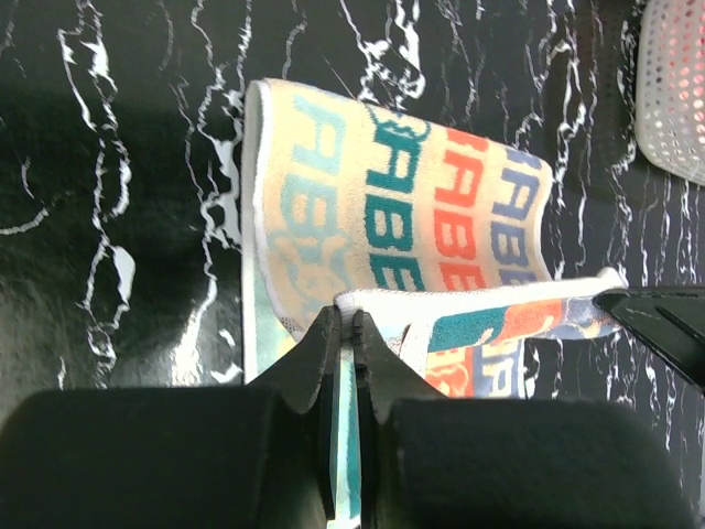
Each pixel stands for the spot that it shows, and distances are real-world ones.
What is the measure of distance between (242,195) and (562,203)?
314mm

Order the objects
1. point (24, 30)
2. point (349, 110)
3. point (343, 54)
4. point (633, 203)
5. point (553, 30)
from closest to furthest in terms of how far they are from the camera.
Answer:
point (24, 30), point (349, 110), point (343, 54), point (553, 30), point (633, 203)

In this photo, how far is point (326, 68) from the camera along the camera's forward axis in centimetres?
26.7

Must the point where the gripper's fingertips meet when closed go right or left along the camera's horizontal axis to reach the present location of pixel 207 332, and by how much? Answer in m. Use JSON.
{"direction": "left", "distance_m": 0.078}

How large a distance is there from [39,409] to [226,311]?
212 millimetres

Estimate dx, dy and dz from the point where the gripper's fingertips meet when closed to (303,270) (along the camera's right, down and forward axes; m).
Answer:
(-0.025, -0.018, 0.079)

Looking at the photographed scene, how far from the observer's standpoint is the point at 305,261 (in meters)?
0.234

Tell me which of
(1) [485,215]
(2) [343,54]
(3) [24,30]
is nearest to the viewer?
(3) [24,30]

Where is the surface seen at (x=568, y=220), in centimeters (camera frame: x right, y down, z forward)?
(21.0, -4.7, 41.7)

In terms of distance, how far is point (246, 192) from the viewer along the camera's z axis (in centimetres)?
23.3

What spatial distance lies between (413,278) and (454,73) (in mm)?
166

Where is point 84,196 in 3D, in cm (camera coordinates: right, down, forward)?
(-12.7, -3.4, 20.0)

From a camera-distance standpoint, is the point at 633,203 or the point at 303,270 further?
the point at 633,203

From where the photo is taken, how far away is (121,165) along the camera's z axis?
20.8cm

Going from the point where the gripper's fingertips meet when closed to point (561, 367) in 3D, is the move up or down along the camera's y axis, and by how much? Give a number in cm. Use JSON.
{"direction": "down", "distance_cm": 7.8}

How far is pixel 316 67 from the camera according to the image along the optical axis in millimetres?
263

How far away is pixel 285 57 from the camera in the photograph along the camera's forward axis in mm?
252

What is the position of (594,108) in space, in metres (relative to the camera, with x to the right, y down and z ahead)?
(0.245, -0.163, 0.433)

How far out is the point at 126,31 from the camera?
207 millimetres

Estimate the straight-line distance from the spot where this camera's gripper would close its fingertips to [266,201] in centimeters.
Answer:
10.8

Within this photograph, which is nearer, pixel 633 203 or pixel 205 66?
pixel 205 66

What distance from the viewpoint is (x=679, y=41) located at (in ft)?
1.400

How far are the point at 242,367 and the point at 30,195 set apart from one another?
0.435ft

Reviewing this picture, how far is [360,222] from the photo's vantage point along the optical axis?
0.268m

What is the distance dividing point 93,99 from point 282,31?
0.368 ft

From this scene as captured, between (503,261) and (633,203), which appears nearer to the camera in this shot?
(503,261)

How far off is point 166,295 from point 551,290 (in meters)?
0.214
